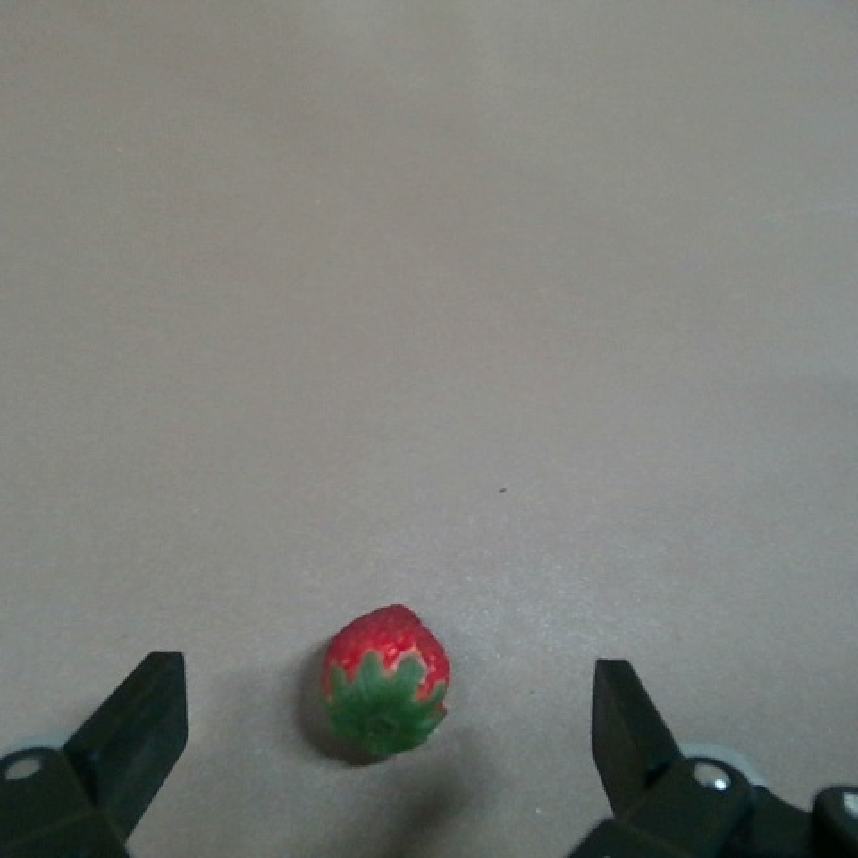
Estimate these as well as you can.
vertical error from the gripper axis to the red strawberry, wrist view (centimeters; use signs: + is up) = 1.3
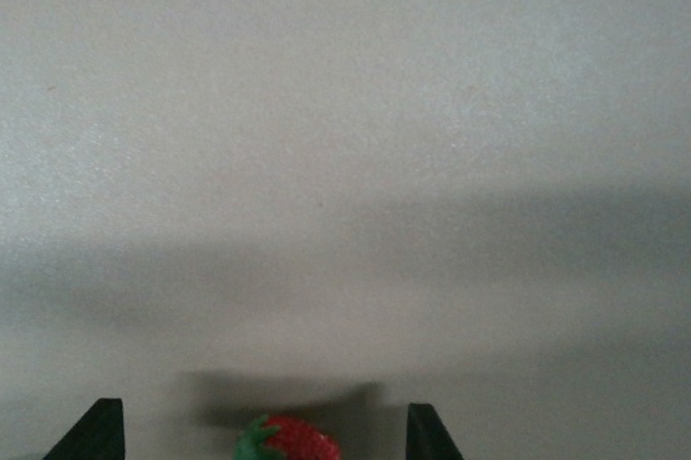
vertical error from the gripper axis to the strawberry, wrist view (centimeters; positive means up) = -0.6
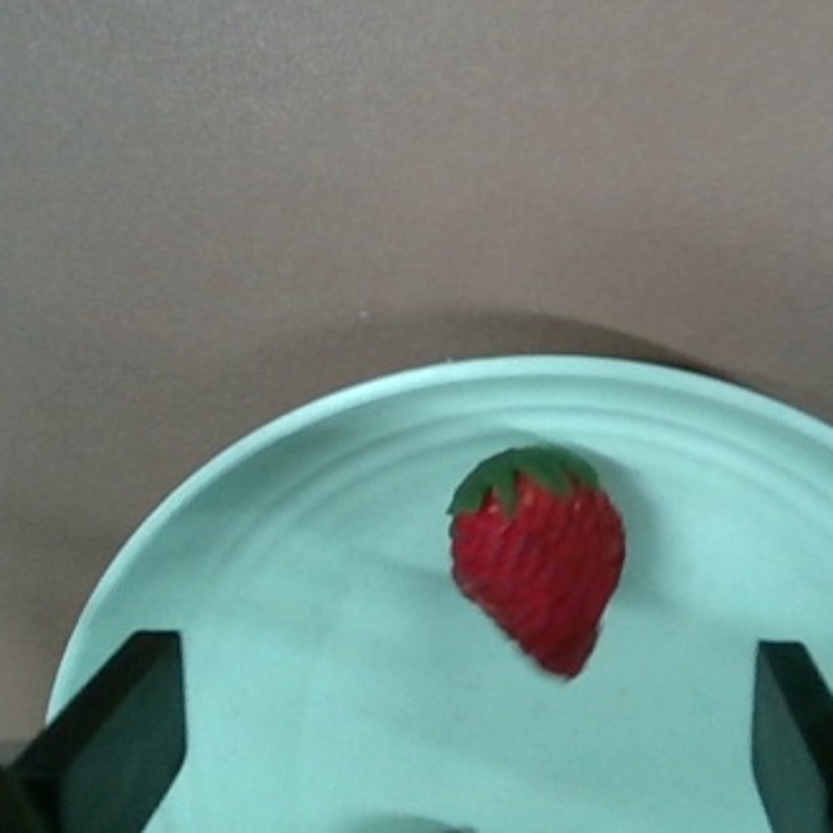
vertical error from the gripper axis to the pale mint-green plate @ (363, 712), wrist view (centimeters; count up as positive) = -2.1
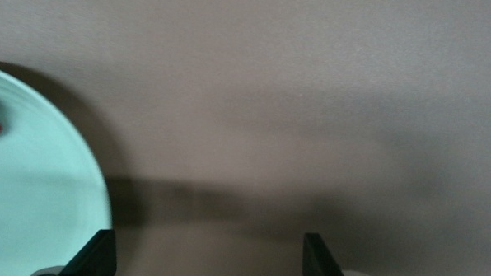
vertical error from the gripper axis to the pale mint-green plate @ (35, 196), wrist view (centimeters; positive means up) = 1.3
